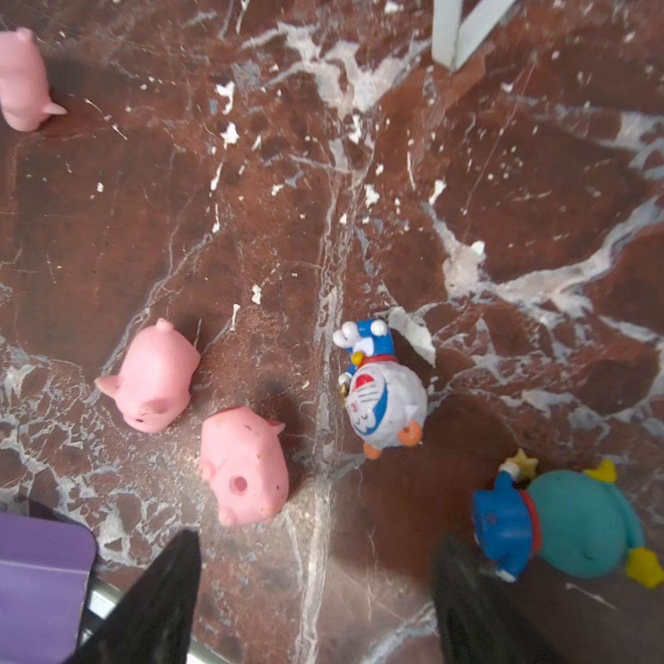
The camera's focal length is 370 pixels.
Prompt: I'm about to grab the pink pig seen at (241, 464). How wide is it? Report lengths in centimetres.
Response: ~3.2 cm

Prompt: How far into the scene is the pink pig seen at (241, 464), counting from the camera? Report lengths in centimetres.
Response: ~14.2 cm

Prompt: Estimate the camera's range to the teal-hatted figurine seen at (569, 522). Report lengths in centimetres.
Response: ~11.6 cm

